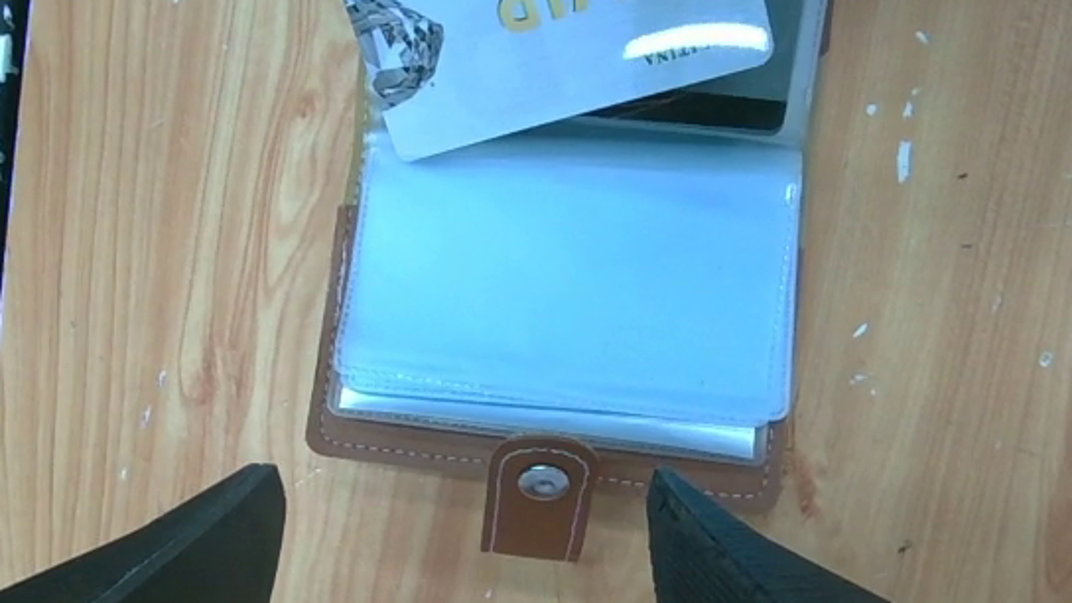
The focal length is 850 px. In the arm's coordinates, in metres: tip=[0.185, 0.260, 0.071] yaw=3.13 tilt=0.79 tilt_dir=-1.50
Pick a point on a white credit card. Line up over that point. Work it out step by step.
White credit card: pixel (529, 20)
Spot straight below the gripper: (475, 455)
Gap right in the image ≈ 0.011 m
Gap up in the image ≈ 0.085 m
Image right, in the arm's axes = (cos(yaw), sin(yaw)) = (cos(3.13), sin(3.13)) = (-1.000, 0.012)
Image up, in the arm's axes = (-sin(yaw), cos(yaw)) = (-0.012, -1.000)
Move = gap right × image right + gap up × image up = 0.011 × (-1.000, 0.012) + 0.085 × (-0.012, -1.000) = (-0.012, -0.085) m
Goal = tip + move = (0.185, 0.260) + (-0.012, -0.085) = (0.173, 0.175) m
Distance to move = √((-0.012)² + (-0.085)²) = 0.086 m
Already lined up (within 0.02 m)? 0.086 ≥ 0.02, so no
